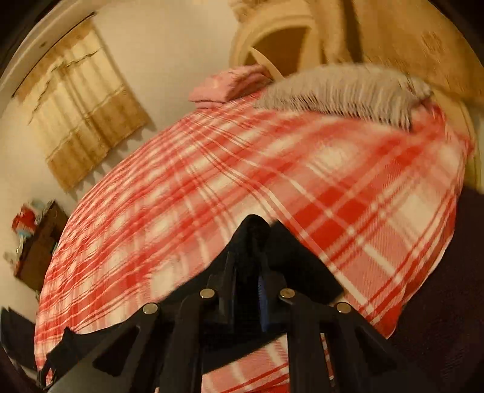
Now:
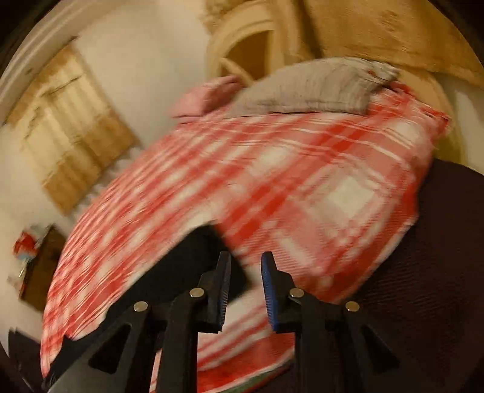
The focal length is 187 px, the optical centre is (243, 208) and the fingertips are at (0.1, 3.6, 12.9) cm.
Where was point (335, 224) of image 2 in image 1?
[410, 238]
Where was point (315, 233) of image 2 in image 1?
[396, 245]
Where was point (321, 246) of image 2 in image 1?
[403, 257]
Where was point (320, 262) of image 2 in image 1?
[401, 272]
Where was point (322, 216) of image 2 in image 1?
[398, 229]
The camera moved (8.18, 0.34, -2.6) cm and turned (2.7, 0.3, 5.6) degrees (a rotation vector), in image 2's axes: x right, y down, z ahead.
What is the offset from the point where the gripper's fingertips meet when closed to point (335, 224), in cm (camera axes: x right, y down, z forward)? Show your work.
Match in image 1: (410, 238)
Lens distortion: too large to triangulate
Depth by eye ≈ 15.7 cm
Right of the camera ≈ 8.5 cm
Down from the camera ≈ 1.5 cm
Offset = (right, down, depth) - fingertips = (8.5, 1.5, 15.7) - (0.1, 3.6, 12.9) = (8.4, -2.1, 2.8) cm
Between the fingers? no
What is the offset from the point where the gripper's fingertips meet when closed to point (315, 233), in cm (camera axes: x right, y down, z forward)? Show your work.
Match in image 1: (396, 245)
Lens distortion: too large to triangulate
Depth by eye ≈ 16.5 cm
Right of the camera ≈ 6.7 cm
Down from the camera ≈ 2.4 cm
Offset = (right, down, depth) - fingertips = (6.7, 2.4, 16.5) - (0.1, 3.6, 12.9) = (6.6, -1.2, 3.6) cm
Between the fingers? no
